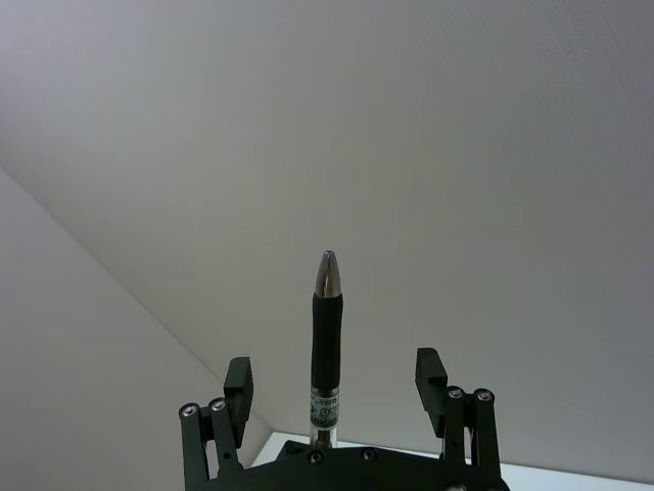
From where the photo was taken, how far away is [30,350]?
20.10 inches

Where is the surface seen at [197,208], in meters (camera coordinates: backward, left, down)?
(-0.424, 0.139, -0.040)

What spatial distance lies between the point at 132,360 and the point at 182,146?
1.191 ft

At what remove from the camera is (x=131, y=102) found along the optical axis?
37.2cm

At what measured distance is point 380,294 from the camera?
0.386 m

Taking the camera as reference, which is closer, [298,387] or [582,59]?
[582,59]

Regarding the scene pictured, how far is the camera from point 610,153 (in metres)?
0.220

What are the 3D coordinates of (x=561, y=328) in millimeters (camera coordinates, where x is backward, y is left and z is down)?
(-320, -187, 67)

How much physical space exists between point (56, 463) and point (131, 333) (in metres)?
0.178

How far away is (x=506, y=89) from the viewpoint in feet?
0.729

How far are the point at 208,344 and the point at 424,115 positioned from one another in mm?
505

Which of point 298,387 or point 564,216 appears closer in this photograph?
point 564,216

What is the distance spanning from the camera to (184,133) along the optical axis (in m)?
0.364

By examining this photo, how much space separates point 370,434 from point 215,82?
512mm

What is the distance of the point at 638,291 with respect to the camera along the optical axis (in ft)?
0.884

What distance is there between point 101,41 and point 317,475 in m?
0.390

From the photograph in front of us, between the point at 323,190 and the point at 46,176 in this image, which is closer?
the point at 323,190

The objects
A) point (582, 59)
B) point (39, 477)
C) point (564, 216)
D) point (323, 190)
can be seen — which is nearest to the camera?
point (582, 59)

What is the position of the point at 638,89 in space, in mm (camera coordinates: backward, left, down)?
(-195, -151, -77)

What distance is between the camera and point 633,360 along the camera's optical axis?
12.31 inches

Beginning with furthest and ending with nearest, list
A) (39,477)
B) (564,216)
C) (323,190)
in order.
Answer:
1. (39,477)
2. (323,190)
3. (564,216)

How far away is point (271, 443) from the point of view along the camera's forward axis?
2.327 ft

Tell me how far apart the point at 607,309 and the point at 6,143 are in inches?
26.47
